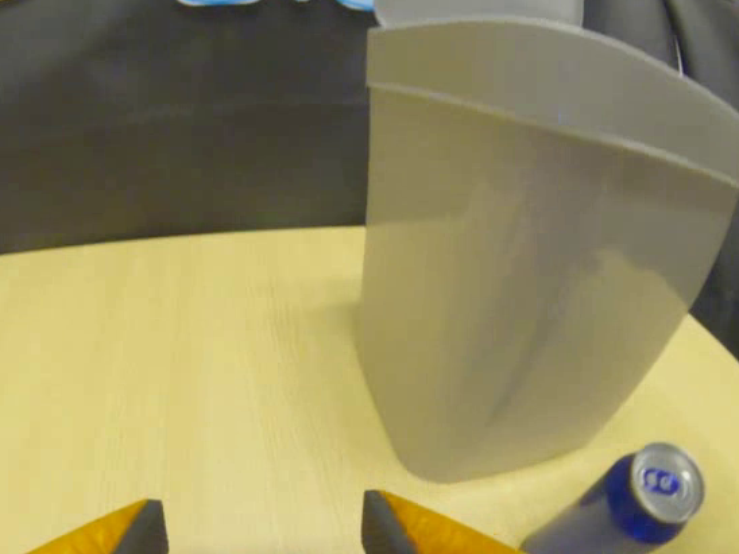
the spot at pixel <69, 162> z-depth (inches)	17
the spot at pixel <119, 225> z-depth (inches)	19
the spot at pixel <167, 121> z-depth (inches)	18
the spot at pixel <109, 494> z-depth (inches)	8
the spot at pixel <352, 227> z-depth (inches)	24
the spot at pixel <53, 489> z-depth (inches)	7
